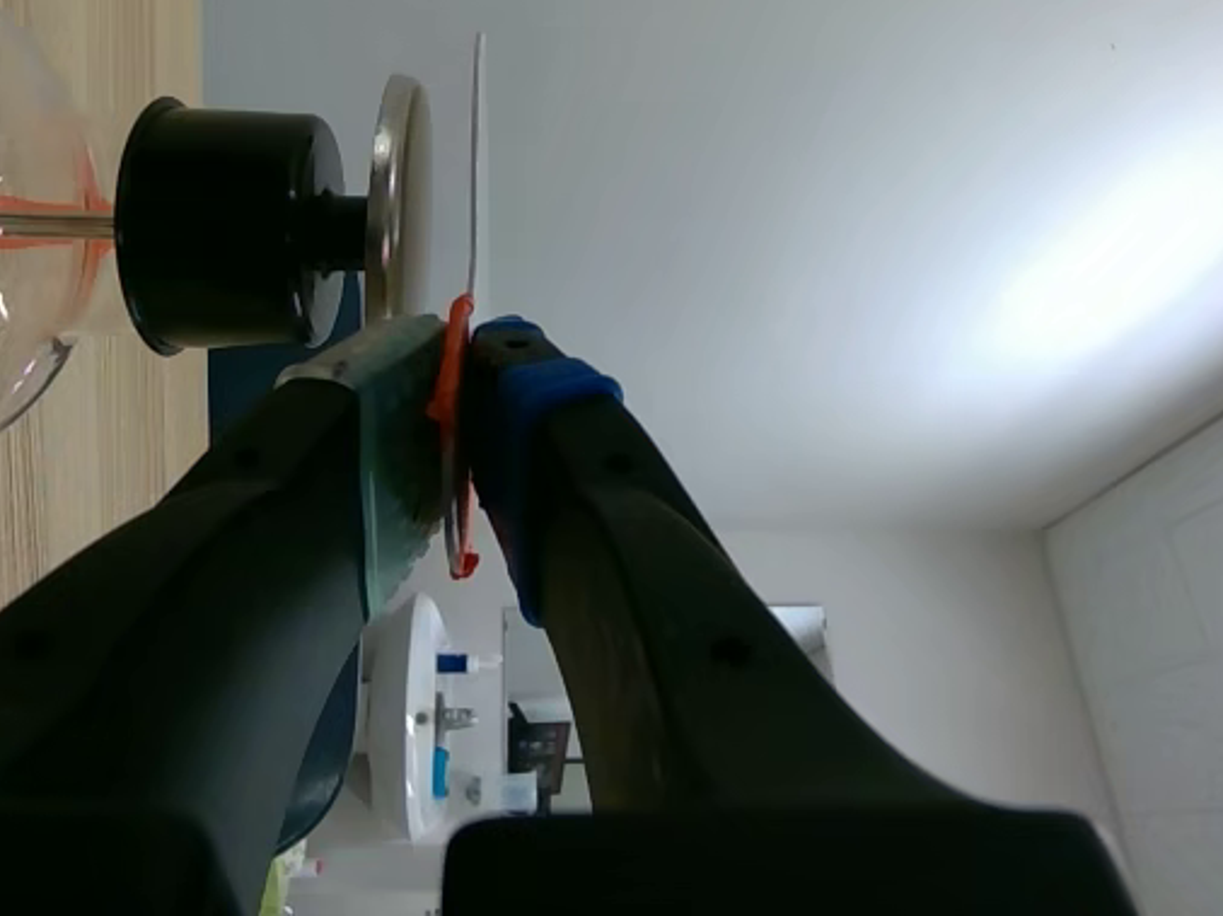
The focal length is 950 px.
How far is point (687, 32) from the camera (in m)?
1.228
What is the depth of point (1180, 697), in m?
2.253
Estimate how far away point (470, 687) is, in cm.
267.5
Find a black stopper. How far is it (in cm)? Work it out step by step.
Position in the image: (238, 225)
Endpoints: (114, 227), (366, 227)
Size in the image = 366 − 114 = 252 px
Real size ≈ 3.6 cm
Distance from the camera = focal length × real size ÷ size in the image = 950 × 3.6 ÷ 252 = 13.6 cm
